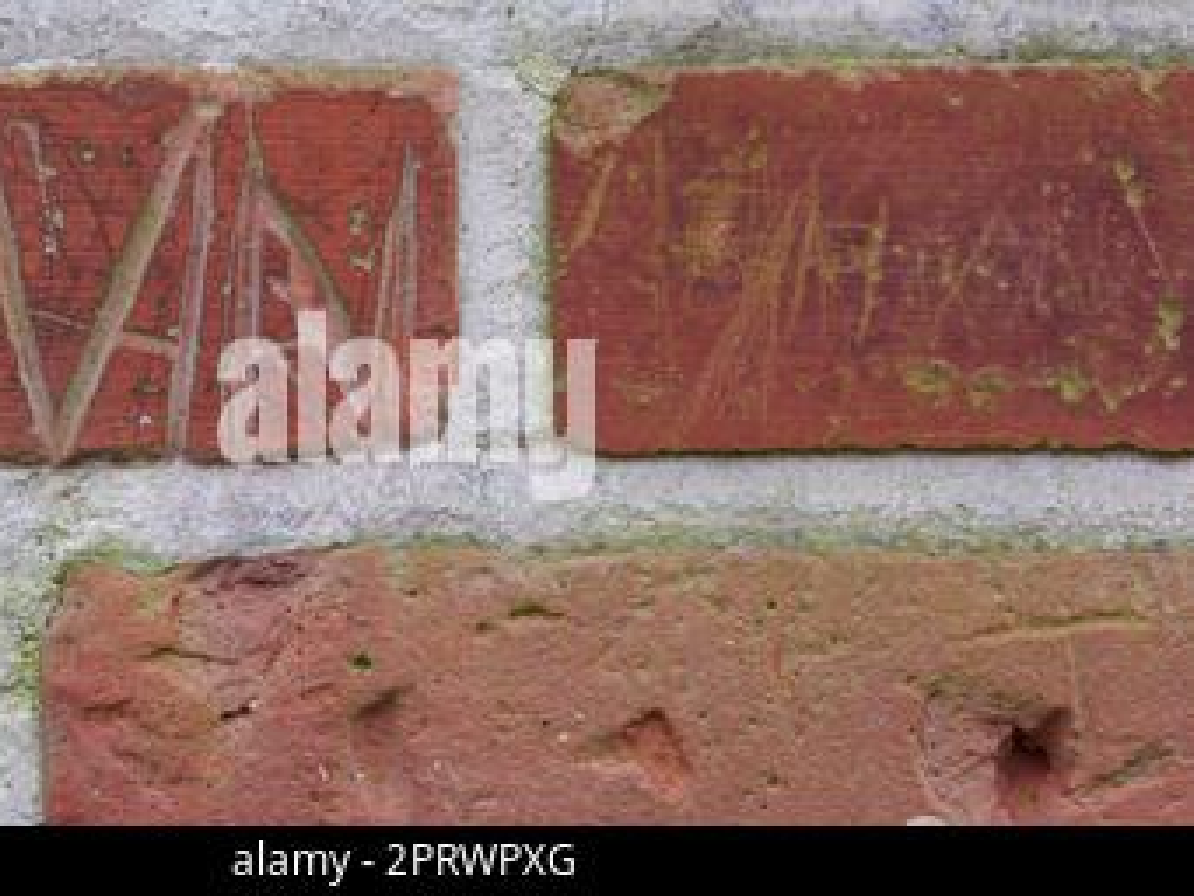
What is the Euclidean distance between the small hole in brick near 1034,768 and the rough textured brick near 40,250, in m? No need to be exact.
0.16
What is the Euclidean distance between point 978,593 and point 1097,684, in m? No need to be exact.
0.02
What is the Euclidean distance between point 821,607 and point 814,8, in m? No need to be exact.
0.08
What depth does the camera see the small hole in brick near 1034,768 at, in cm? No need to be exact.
39
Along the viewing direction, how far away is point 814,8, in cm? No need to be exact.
38
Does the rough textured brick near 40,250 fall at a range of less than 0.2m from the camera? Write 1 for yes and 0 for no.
0
